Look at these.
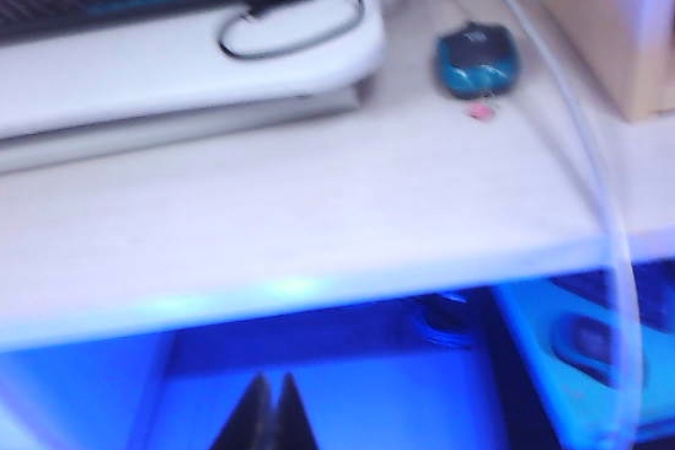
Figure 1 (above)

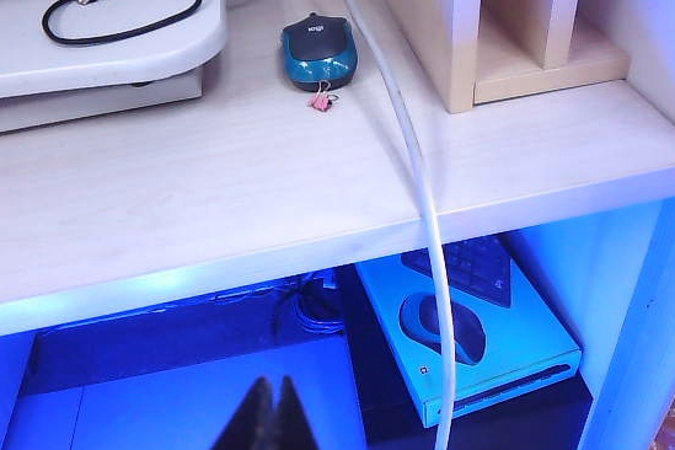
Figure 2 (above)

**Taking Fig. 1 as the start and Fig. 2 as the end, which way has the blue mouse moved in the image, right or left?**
Left.

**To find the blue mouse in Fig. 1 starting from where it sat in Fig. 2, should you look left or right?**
Right.

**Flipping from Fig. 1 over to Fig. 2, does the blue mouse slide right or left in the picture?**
Left.

